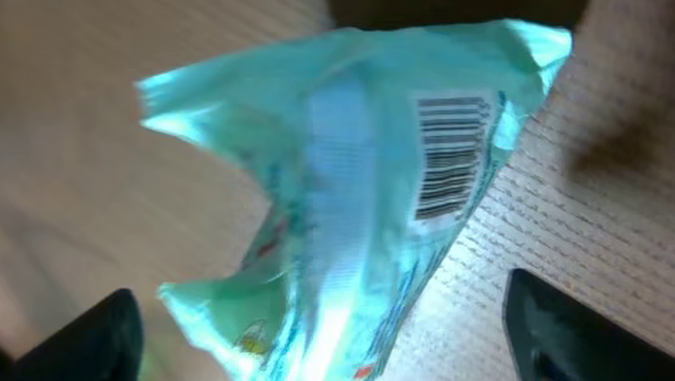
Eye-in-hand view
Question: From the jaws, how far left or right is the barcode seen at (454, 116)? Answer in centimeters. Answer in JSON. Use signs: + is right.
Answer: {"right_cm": 2.9}

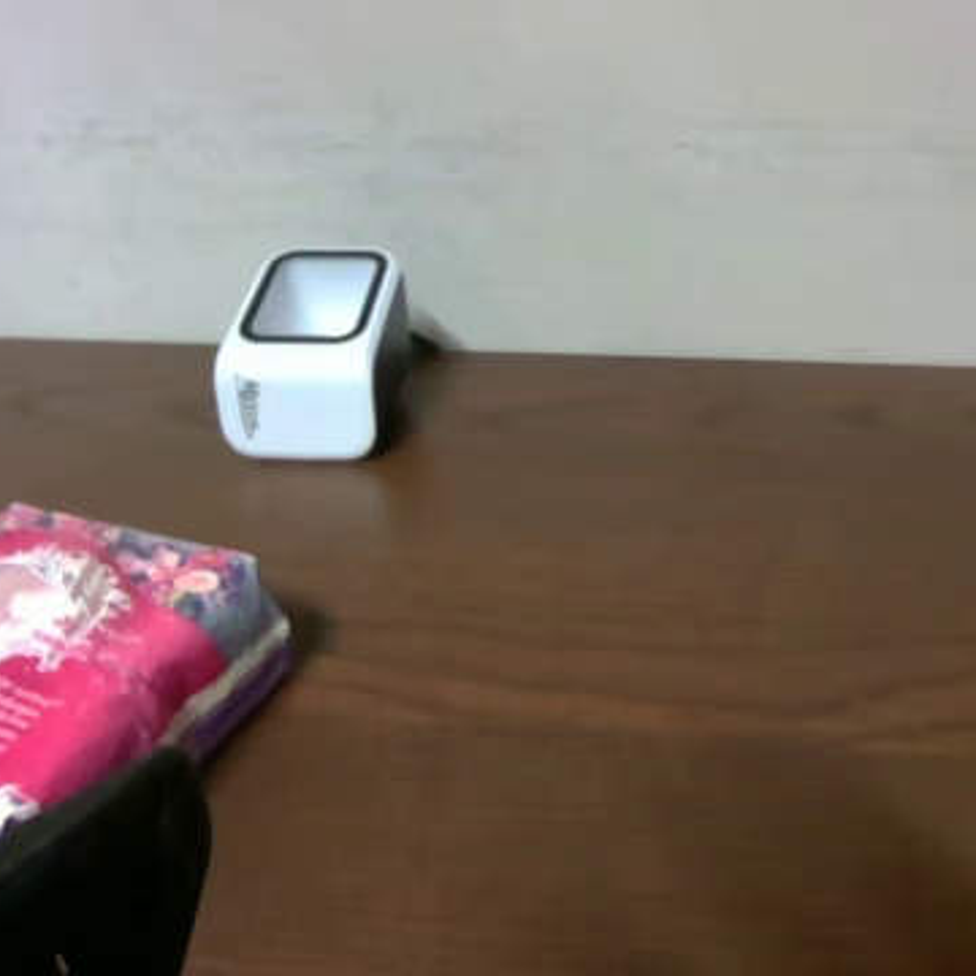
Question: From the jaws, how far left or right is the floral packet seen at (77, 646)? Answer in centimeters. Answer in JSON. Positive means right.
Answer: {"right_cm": -17.2}

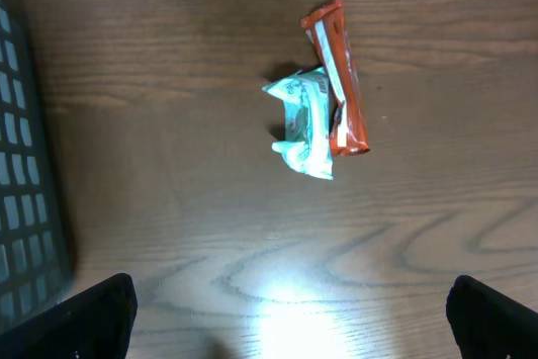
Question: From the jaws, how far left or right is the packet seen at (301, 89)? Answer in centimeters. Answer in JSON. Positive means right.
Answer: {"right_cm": 1.3}

